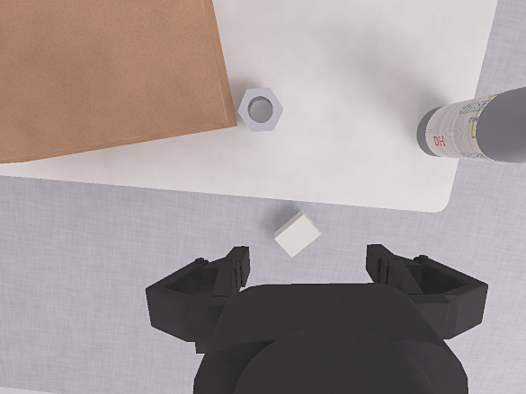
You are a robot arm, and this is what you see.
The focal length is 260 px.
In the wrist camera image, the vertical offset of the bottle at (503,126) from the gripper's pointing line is 8.0 centimeters up.
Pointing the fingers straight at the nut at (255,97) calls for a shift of 3.9 centimeters to the left and 10.7 centimeters up.
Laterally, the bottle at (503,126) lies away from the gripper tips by 10.8 centimeters to the right.
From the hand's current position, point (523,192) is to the right.
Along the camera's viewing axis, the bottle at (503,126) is 14.6 centimeters out.
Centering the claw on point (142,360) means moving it 17.2 centimeters to the left and 15.9 centimeters down.
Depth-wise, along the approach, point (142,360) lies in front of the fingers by 8.1 centimeters.
